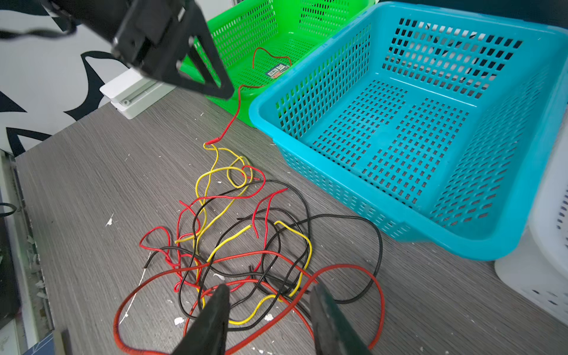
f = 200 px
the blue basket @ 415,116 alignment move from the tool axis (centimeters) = right: 23.4, up: 2.7
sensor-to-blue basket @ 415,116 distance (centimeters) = 33.2
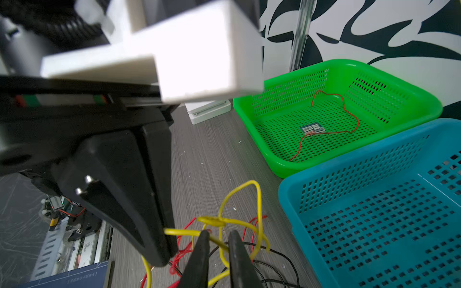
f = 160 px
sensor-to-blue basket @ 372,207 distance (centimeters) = 29.5
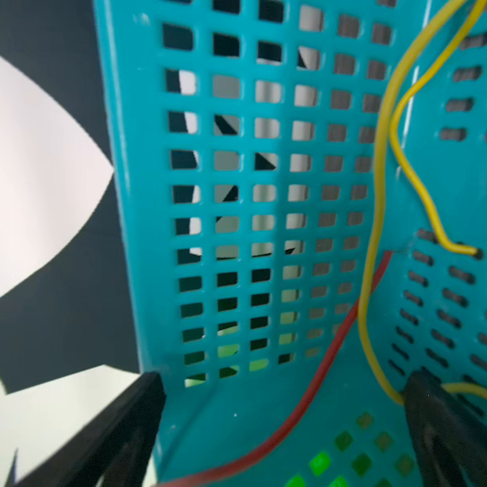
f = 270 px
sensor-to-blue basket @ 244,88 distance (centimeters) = 8.2
